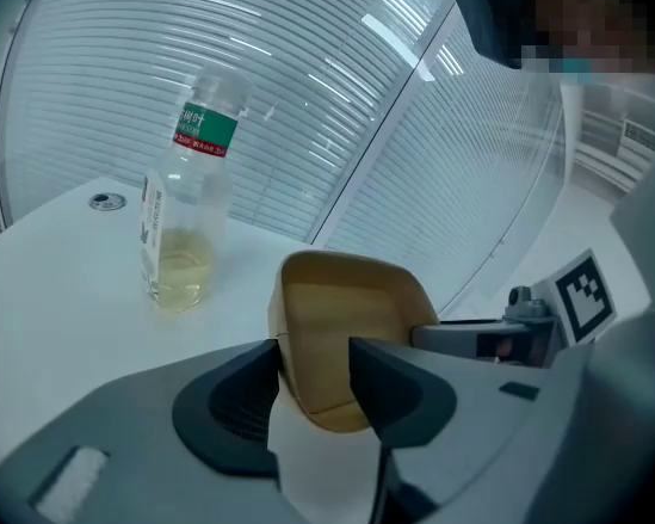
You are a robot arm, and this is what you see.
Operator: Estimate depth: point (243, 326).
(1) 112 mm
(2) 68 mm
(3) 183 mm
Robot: 3
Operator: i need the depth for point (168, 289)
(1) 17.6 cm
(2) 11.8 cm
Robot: 2
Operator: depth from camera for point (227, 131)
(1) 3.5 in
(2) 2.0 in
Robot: 1
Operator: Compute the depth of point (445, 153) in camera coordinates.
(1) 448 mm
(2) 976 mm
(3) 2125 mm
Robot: 1
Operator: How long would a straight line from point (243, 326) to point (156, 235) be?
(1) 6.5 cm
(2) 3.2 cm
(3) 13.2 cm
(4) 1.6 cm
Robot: 3
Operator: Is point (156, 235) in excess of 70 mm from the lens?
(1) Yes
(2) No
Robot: 1
